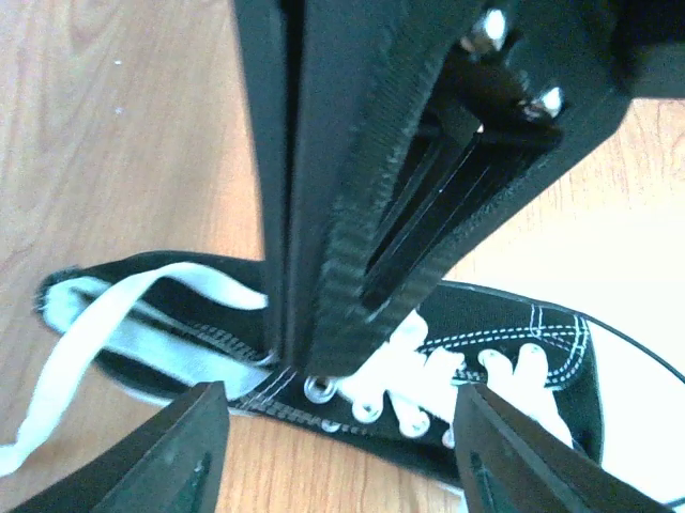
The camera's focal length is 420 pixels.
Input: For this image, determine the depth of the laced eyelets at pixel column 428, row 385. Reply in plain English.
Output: Maybe 138 mm.
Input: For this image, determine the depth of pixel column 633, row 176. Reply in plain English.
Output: Maybe 245 mm.
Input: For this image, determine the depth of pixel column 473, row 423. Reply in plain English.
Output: Maybe 88 mm.
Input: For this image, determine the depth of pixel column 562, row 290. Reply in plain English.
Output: Maybe 215 mm.
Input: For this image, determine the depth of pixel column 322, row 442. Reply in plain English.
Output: Maybe 182 mm.
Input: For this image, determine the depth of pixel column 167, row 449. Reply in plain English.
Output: Maybe 69 mm.
